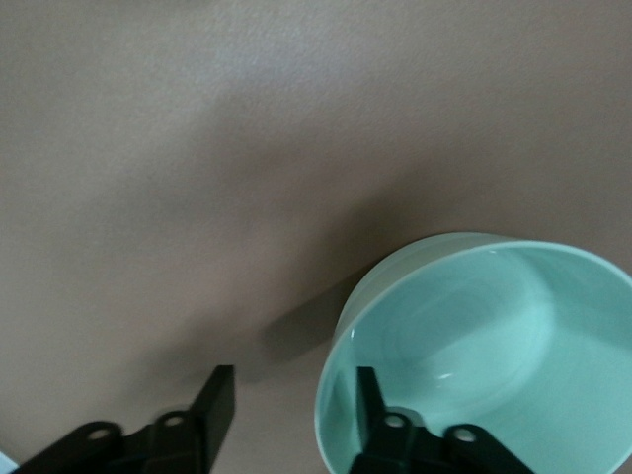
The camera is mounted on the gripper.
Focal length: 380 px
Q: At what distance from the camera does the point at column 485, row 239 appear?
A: 0.137 m
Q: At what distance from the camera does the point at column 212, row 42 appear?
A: 0.124 m
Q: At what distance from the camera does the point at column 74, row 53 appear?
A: 0.123 m
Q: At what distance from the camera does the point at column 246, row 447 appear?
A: 0.189 m
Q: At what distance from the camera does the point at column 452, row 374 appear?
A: 0.179 m
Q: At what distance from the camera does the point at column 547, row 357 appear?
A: 0.172 m
